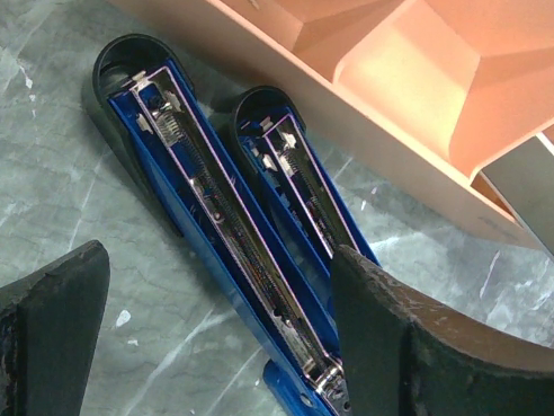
[request] Say whether pixel 179,164 is located less than 100 millimeters from the camera that shot this. Yes or no?
[reply] no
[request] What's the 3D distance pixel 151,169 to pixel 410,384?
[reply] 96 millimeters
[request] Depth reading at pixel 410,384?
[reply] 84 millimeters
[request] How long would a straight line from pixel 148,96 to pixel 179,164 be?
[reply] 23 millimeters
